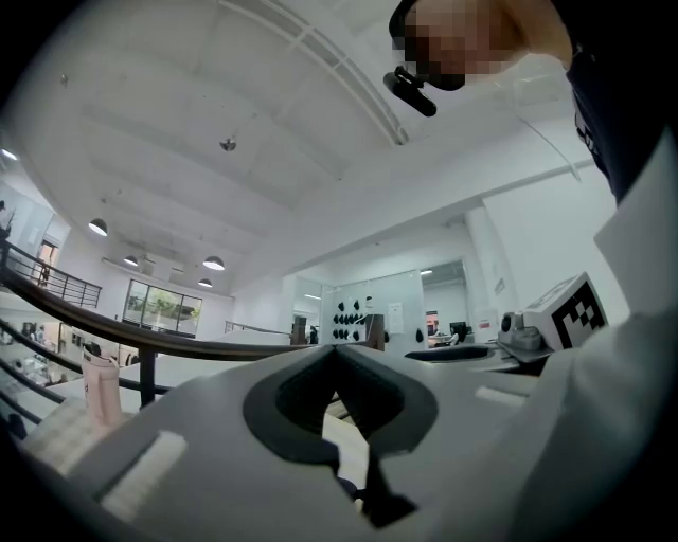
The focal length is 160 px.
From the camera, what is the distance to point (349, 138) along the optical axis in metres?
2.05

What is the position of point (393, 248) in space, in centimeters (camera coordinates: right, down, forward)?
(145.2, -50.1, 381.2)

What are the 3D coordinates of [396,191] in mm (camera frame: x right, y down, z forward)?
(735, -926, 1727)

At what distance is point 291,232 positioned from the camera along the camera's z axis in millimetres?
3336

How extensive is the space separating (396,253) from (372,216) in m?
2.12

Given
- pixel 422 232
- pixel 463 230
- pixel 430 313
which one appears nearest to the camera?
pixel 463 230

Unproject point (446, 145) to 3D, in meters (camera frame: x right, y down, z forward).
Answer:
(1.300, -1.438, 1.359)

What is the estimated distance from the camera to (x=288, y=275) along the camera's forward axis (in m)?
3.71

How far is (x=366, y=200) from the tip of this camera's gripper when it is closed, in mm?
2210

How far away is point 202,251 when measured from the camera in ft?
15.99

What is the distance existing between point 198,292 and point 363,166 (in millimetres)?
7327

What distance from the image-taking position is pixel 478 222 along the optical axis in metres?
2.00

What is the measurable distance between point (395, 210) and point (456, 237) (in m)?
2.18

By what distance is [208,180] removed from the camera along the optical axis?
2588 millimetres

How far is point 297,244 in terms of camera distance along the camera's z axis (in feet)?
9.99

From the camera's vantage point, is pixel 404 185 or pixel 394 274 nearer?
pixel 404 185

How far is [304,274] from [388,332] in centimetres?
257.7

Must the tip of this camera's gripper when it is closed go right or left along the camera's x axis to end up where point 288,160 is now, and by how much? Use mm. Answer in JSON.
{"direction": "left", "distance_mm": 826}

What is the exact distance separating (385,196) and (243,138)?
2.46m

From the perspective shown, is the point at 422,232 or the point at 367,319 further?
the point at 422,232

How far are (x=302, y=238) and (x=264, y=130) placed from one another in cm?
196.1

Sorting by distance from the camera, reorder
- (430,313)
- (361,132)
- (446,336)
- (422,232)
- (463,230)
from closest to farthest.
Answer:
(361,132)
(463,230)
(422,232)
(446,336)
(430,313)

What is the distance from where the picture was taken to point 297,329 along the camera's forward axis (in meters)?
2.43

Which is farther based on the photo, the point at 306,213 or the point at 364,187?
the point at 306,213

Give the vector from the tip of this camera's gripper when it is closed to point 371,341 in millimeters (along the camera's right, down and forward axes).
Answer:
(347, 667, 1355)

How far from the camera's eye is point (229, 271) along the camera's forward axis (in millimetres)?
6201

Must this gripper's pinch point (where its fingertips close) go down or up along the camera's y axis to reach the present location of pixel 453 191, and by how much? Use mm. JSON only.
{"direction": "up", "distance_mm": 798}
